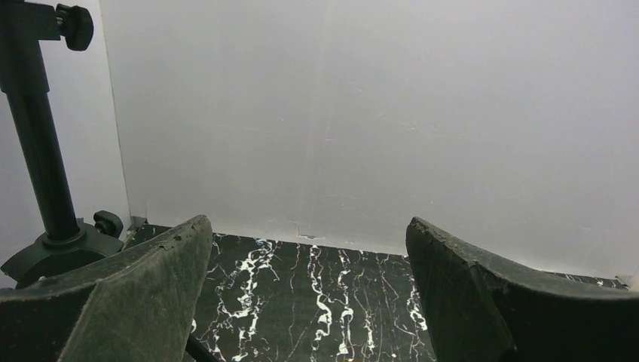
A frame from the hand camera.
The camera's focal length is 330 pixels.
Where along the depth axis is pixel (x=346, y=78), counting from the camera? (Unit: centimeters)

approximately 60.1 cm

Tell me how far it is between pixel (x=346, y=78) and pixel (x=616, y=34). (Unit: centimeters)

approximately 47.7 cm

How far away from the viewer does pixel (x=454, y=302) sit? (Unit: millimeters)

approximately 100 mm

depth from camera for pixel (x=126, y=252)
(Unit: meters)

approximately 0.098 m

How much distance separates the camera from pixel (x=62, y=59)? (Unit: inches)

approximately 18.8 in

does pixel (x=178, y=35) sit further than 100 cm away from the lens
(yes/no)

no

